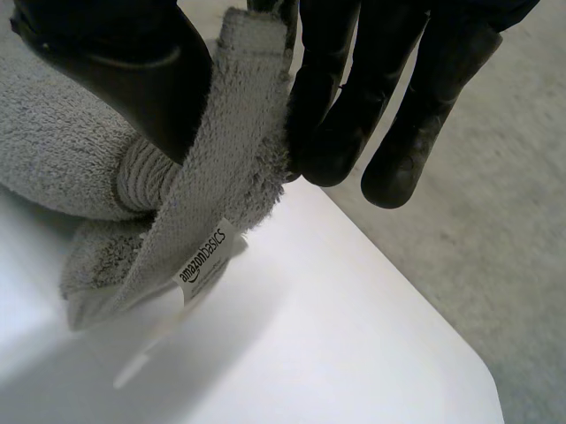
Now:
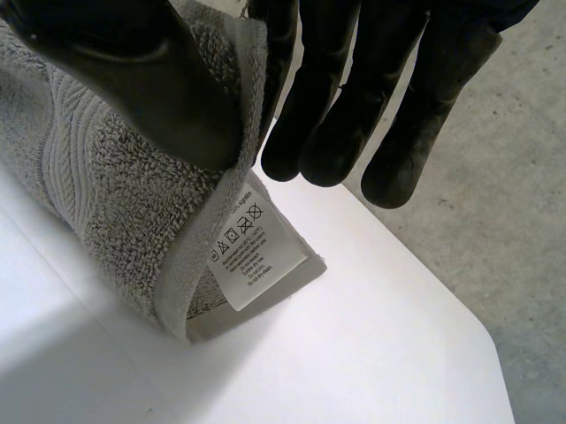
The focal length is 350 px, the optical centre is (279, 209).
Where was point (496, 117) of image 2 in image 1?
[499, 158]
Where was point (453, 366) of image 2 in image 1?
[452, 408]
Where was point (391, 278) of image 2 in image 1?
[392, 314]
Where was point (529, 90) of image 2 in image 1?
[531, 133]
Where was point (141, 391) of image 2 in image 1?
out of view
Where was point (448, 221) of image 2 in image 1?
[450, 256]
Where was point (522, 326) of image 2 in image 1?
[522, 364]
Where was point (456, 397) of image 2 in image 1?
out of view
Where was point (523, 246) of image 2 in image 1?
[524, 284]
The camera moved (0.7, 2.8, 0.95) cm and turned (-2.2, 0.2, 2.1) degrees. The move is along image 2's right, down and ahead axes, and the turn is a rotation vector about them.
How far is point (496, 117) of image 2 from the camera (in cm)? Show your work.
Match in image 1: (499, 158)
Lens distortion: small
With the camera's turn undone = (499, 158) rotated by (2.2, -0.2, -2.1) degrees = (497, 136)
Disparity in y = 136 - 117 = 19 px
Pixels from centre = 136 - 209 = -73 px
Depth = (focal length * move down - pixels from centre * move ahead) / disparity = (350 * 2.8 - (-73) * 0.95) / 19 = (980 - (-69.35)) / 19 = 1049.35 / 19 = 55.2 cm
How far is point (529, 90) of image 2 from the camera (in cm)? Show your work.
Match in image 1: (531, 133)
Lens distortion: small
With the camera's turn undone = (531, 133) rotated by (2.2, -0.2, -2.1) degrees = (528, 110)
Disparity in y = 110 - 90 = 20 px
Pixels from centre = 110 - 209 = -99 px
Depth = (focal length * move down - pixels from centre * move ahead) / disparity = (350 * 2.8 - (-99) * 0.95) / 20 = (980 - (-94.05)) / 20 = 1074.05 / 20 = 53.7 cm
